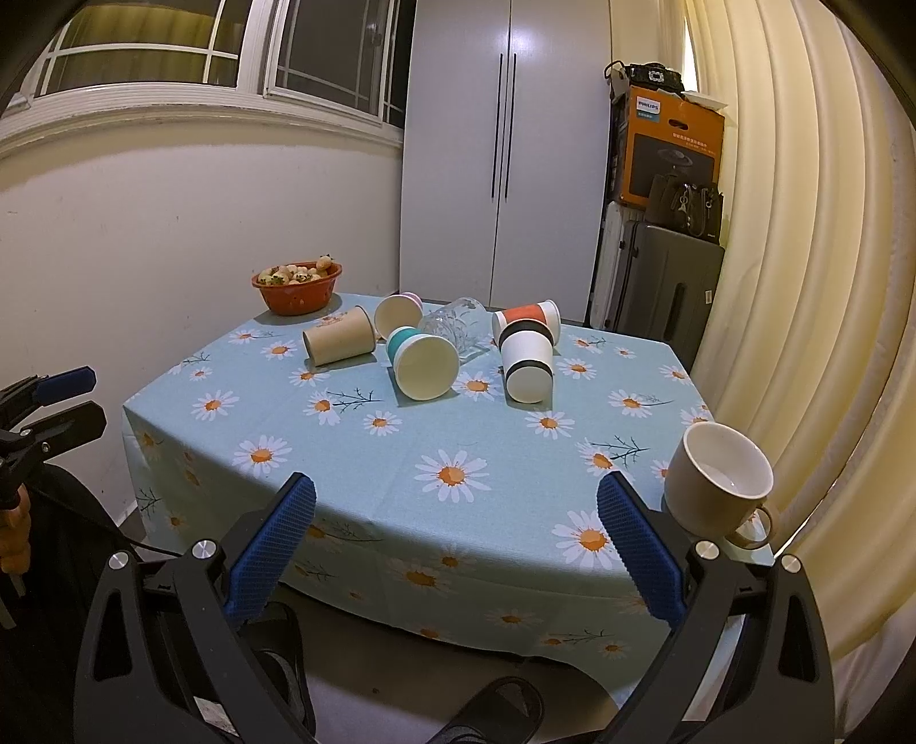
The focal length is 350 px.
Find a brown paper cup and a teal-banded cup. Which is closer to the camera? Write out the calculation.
Brown paper cup: at (351, 337), depth ≈ 45.0 cm
Teal-banded cup: at (424, 360), depth ≈ 38.4 cm
Depths: 38.4 < 45.0
Closer: teal-banded cup
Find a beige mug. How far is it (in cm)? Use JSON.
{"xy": [714, 491], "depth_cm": 20.1}
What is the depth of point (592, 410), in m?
0.40
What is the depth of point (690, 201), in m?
0.92
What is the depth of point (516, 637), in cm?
30.3
